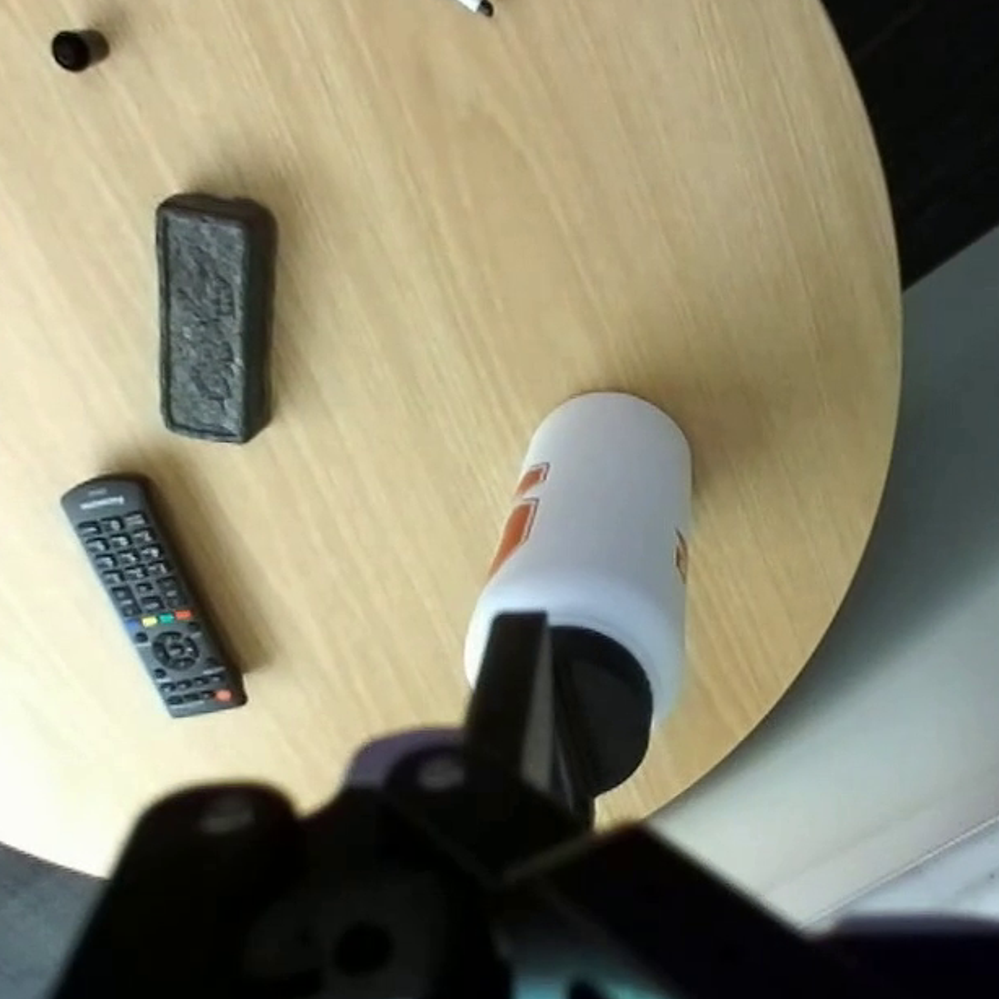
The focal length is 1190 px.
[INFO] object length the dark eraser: 125 mm.
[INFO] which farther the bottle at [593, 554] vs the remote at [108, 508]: The remote.
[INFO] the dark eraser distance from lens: 579 mm.
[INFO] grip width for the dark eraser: 53 mm.
